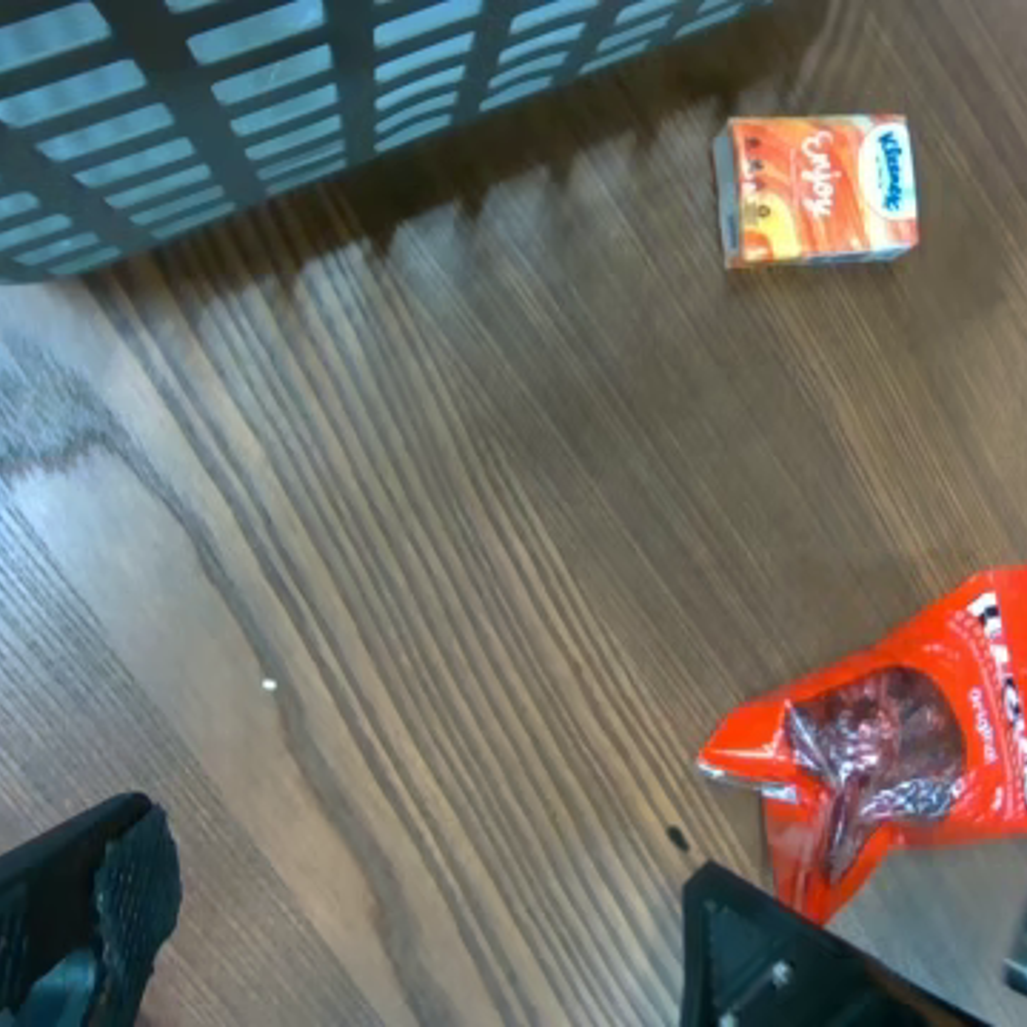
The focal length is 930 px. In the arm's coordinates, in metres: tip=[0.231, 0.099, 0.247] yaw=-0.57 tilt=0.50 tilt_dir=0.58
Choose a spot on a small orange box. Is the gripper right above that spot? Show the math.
Small orange box: pixel (817, 172)
Where the gripper would land: (481, 604)
Error right in the picture ≈ 0.120 m
Error up in the picture ≈ 0.163 m
Picture right, in the arm's axes = (cos(yaw), sin(yaw)) = (cos(-0.57), sin(-0.57)) = (0.842, -0.540)
Picture up, in the arm's axes = (-sin(yaw), cos(yaw)) = (0.540, 0.842)
Move = error right · picture right + error up · picture up = 0.120 · (0.842, -0.540) + 0.163 · (0.540, 0.842) = (0.189, 0.072) m
New position = tip + move = (0.231, 0.099) + (0.189, 0.072) = (0.420, 0.171) m
Length of the move = √(0.189² + 0.072²) = 0.202 m
Lined up (within 0.02 m)? 0.202 ≥ 0.02, so no
